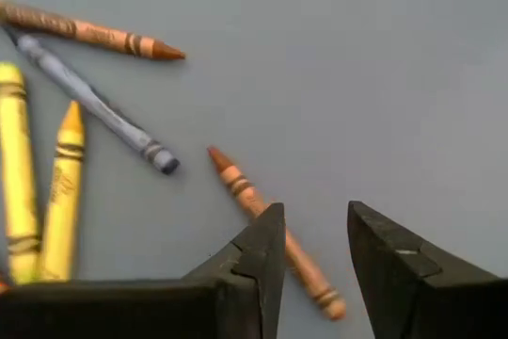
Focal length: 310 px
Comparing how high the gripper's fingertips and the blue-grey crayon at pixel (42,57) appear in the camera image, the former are lower.
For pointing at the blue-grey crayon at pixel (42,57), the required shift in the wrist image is up.
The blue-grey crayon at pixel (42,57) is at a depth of 124 millimeters.
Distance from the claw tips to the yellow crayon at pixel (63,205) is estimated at 93 millimeters.
